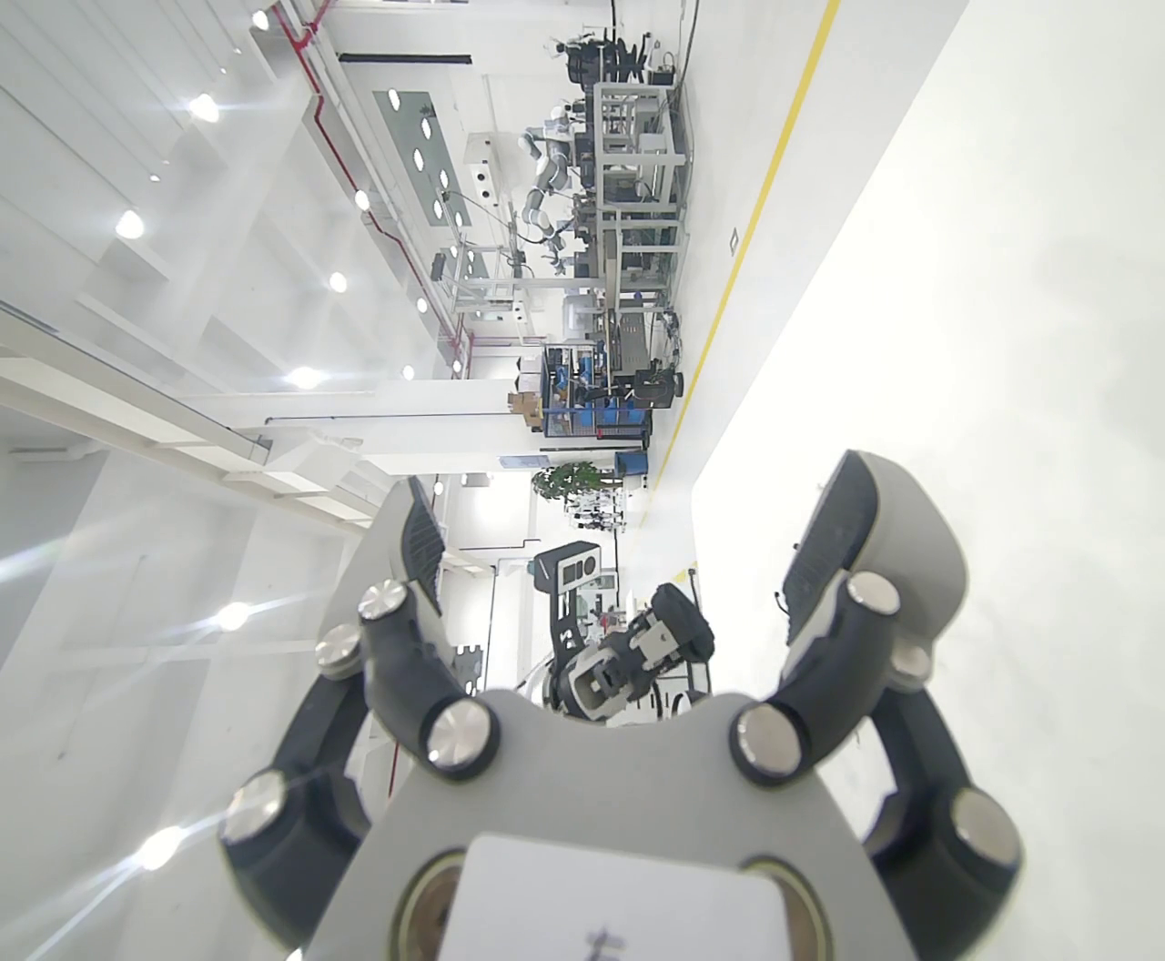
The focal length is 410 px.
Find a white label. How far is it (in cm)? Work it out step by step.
Position in the image: (528, 899)
Endpoints: (455, 897), (782, 897)
Size in pixels = 782 - 455 = 327 px
Physical size ~ 3.6 cm
Distance from the camera = focal length * physical size / size in pixels = 410 * 3.6 / 327 = 4.5 cm
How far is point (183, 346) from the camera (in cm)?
394.5
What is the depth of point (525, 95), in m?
5.07
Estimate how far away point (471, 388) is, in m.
5.50
